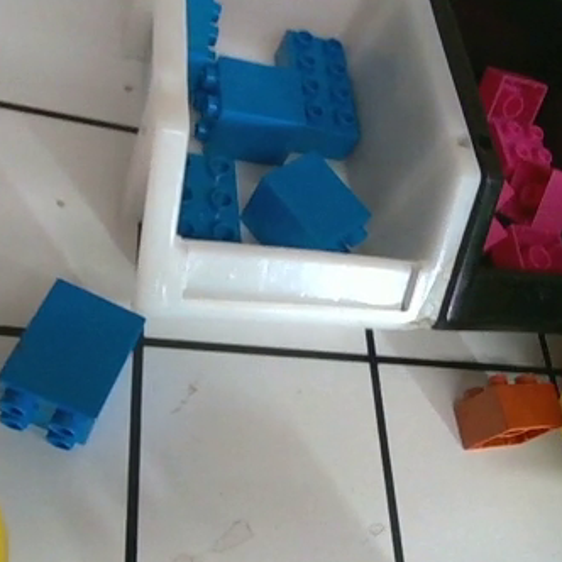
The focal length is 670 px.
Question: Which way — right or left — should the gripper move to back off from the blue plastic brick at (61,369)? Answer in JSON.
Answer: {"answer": "right"}

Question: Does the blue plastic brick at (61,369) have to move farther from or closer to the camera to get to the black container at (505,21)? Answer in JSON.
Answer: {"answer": "farther"}

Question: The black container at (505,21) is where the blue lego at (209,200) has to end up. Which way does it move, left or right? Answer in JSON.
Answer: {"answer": "right"}

